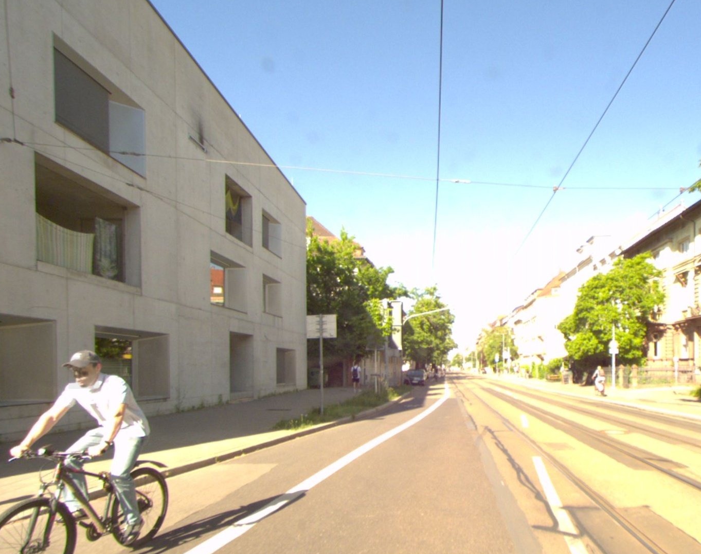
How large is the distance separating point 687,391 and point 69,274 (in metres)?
28.2

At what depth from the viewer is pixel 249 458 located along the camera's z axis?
10057 mm

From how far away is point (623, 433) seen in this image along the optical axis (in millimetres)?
9506

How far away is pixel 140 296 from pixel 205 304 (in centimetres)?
360

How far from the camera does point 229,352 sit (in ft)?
69.7

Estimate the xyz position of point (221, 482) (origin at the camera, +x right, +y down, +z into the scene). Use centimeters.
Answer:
(-209, 340, 799)

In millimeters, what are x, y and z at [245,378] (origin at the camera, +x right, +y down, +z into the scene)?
(-4765, 4896, 23512)

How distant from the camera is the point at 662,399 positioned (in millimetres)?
19306

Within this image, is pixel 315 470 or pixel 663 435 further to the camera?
pixel 663 435

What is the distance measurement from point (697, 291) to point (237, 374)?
30948mm

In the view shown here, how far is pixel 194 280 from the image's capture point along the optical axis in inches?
759

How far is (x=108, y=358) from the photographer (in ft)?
61.5

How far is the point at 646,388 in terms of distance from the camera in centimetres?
2651

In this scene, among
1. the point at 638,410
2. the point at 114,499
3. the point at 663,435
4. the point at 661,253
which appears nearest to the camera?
the point at 114,499

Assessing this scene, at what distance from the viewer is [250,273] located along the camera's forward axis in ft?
79.3

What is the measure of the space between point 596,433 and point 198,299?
15.0m

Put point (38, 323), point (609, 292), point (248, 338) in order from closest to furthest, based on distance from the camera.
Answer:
1. point (38, 323)
2. point (248, 338)
3. point (609, 292)

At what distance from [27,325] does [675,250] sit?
3943 centimetres

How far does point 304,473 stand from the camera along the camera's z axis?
8112 mm

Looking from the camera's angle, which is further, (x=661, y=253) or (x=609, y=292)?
(x=661, y=253)

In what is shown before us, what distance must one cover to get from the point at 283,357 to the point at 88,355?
48.3 feet

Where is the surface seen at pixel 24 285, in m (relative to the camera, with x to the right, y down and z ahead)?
(-6.84, 0.38, 12.47)

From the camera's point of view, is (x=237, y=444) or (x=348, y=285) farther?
(x=348, y=285)
